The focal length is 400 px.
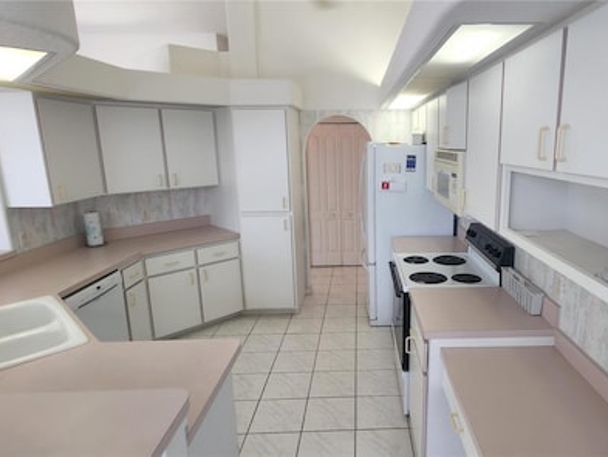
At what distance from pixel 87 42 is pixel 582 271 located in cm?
529

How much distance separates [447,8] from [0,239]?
3228 millimetres

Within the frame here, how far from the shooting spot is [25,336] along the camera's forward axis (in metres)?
2.08

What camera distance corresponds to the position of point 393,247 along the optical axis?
10.6 feet

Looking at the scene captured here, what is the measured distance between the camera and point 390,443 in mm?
2275

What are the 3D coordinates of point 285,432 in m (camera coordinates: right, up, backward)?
(-0.09, -1.25, -2.48)

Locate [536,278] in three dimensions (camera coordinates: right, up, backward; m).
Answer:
(1.18, -0.25, -1.84)

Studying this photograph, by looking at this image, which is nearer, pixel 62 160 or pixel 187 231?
pixel 62 160

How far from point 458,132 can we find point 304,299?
2.88 m

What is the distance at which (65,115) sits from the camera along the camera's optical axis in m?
3.20

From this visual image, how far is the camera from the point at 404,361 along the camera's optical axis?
2.40m

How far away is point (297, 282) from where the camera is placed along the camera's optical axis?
13.5 feet

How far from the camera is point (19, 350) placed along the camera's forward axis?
206 cm

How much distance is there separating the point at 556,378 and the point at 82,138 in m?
3.52

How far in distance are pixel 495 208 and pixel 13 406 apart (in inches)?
61.9

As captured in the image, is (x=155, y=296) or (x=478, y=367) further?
(x=155, y=296)

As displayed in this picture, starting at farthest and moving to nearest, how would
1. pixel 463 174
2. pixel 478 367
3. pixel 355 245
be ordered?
pixel 355 245, pixel 463 174, pixel 478 367

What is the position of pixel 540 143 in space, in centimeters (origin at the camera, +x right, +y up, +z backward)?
(71, 26, -109)

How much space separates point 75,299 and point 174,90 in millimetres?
1816

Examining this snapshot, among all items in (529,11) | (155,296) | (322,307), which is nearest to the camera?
(529,11)

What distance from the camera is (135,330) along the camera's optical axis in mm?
3479

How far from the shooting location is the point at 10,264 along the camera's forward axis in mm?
3022

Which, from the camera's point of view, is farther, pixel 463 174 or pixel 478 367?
pixel 463 174
